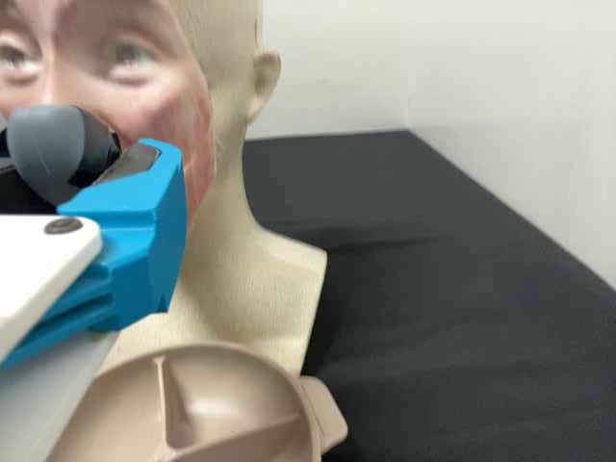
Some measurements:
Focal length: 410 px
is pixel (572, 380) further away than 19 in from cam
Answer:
No.
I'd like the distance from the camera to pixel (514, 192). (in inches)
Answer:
22.3 in.
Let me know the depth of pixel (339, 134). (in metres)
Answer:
0.952 m.
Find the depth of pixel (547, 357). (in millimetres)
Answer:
341 mm.
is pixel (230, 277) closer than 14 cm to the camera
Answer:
No.
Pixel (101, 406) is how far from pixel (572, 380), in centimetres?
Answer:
34.2 cm.
